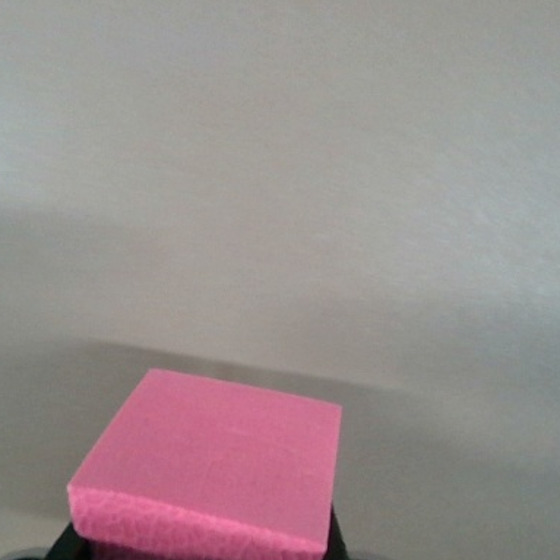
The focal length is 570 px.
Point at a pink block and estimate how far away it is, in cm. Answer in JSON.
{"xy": [199, 494], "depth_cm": 13.2}
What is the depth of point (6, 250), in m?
0.222
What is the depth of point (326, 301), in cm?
22.6
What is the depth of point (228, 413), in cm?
16.7
